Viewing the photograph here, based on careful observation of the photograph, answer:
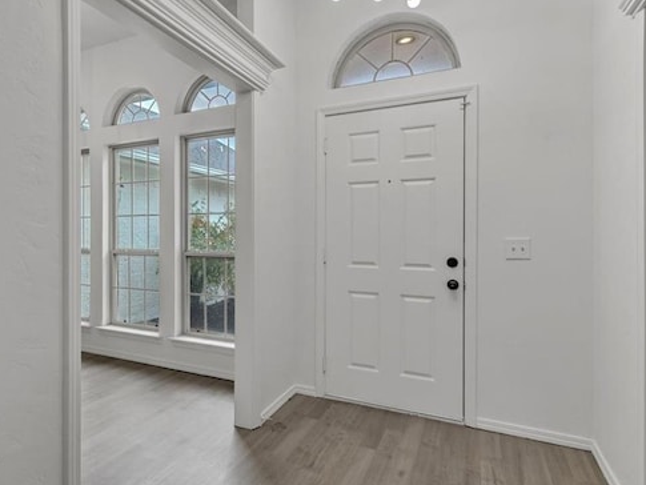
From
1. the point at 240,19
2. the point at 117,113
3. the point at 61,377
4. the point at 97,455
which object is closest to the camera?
the point at 61,377

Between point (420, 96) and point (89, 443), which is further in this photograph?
point (420, 96)

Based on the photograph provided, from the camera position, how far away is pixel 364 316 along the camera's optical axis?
288cm

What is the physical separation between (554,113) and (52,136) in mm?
2663

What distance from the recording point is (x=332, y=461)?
213cm

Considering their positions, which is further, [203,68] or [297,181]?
[297,181]

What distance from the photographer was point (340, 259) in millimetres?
2929

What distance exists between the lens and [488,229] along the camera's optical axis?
259cm

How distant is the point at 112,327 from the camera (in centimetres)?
374

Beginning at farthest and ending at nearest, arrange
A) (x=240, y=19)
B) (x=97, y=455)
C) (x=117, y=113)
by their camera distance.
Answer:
1. (x=117, y=113)
2. (x=240, y=19)
3. (x=97, y=455)

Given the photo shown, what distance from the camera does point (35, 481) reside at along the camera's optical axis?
1179 mm

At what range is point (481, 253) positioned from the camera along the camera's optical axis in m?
2.61

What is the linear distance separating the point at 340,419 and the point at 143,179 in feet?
9.55

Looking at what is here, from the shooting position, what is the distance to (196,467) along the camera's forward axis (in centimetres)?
199

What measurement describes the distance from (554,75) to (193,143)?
9.26 ft

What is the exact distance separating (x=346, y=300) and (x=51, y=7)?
2389 millimetres

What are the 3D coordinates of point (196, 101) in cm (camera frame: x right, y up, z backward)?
(-121, 133, -348)

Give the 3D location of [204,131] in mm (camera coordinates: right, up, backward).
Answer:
(-1084, 1008, -3341)

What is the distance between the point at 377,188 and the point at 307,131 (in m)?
0.73

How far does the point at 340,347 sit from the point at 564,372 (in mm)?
1392

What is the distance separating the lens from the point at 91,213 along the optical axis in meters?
3.79

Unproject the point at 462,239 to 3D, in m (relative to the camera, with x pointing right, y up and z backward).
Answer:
(0.91, 0.02, -2.64)

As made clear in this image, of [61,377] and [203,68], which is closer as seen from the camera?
[61,377]
